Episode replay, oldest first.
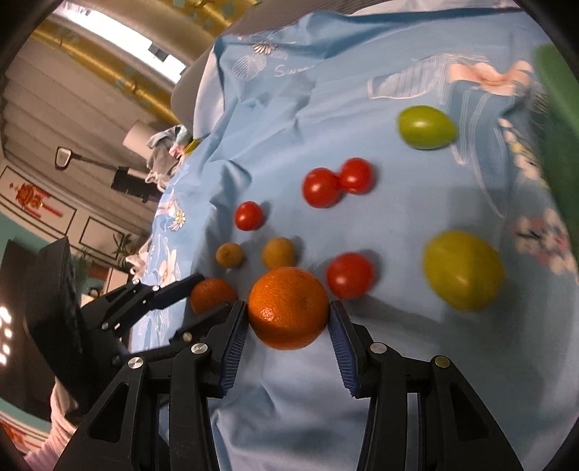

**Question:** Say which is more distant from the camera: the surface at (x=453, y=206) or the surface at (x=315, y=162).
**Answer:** surface at (x=315, y=162)

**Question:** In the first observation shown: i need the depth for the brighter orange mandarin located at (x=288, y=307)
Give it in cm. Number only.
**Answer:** 10.0

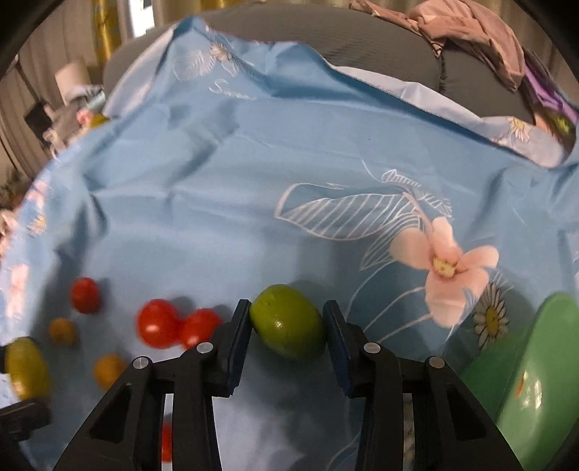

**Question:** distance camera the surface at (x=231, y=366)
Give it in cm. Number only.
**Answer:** 7.1

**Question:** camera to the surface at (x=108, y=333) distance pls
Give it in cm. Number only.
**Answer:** 11.8

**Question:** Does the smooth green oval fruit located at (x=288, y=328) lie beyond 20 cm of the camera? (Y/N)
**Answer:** N.

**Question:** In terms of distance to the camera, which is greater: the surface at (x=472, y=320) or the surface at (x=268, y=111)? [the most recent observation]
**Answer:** surface at (x=268, y=111)

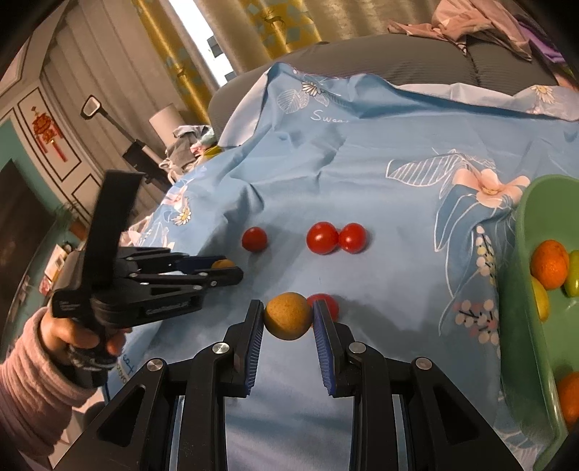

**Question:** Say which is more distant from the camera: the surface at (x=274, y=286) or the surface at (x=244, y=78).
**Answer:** surface at (x=244, y=78)

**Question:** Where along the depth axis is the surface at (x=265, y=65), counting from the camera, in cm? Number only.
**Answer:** 48.4

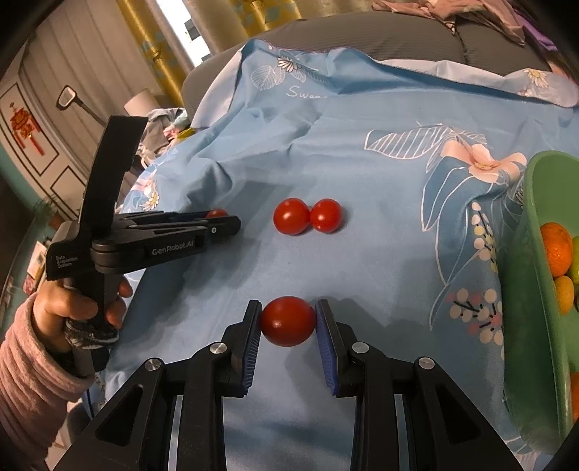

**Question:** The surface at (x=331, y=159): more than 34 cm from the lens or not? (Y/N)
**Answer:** N.

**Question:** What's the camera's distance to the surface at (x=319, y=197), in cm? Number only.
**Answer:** 20.7

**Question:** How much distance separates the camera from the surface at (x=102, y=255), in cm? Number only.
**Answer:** 9.4

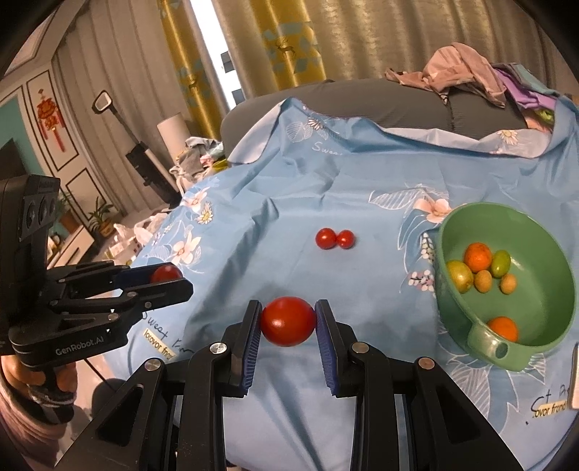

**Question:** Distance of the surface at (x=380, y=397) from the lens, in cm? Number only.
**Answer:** 5.1

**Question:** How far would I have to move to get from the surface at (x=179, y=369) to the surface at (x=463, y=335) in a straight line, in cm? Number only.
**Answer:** 21.9

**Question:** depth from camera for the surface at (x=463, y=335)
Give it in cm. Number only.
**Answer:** 14.7

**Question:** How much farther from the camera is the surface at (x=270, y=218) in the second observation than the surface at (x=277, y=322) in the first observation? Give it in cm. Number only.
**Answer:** 4.8

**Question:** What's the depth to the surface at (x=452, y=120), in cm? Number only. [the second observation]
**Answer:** 25.6

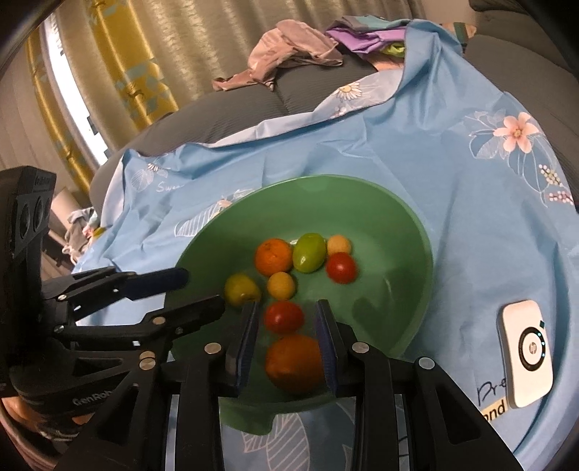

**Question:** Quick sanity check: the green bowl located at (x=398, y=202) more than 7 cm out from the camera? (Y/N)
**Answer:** Y.

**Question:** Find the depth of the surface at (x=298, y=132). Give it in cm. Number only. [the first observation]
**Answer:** 21.2

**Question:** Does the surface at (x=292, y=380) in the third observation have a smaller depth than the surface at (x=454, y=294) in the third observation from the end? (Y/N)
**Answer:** N.

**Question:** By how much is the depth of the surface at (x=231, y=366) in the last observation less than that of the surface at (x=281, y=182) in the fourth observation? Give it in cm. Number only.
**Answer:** 17.0

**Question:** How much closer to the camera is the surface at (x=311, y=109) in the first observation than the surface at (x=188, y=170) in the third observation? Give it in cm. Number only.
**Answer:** 46.0

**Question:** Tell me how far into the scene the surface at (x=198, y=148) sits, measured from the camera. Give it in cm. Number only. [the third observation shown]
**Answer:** 67.2

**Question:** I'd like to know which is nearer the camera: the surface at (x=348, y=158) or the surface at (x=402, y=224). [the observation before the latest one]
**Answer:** surface at (x=402, y=224)

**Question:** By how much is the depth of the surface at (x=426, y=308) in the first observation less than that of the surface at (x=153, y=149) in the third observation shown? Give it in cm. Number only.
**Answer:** 113.2

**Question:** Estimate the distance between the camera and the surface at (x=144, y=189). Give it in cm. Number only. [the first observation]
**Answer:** 112.8

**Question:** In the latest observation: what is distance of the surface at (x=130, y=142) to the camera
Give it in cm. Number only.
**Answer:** 54.4

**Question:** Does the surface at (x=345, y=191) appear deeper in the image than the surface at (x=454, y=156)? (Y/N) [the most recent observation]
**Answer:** N.

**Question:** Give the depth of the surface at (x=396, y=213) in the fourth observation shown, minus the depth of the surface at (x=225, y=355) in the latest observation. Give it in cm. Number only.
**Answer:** 9.2

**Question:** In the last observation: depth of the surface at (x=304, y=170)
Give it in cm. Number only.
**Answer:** 35.1

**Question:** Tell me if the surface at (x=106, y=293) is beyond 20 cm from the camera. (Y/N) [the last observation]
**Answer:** N.

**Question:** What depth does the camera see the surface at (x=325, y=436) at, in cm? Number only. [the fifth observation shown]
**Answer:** 15.1

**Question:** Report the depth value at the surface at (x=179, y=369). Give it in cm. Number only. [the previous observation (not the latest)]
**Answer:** 6.7

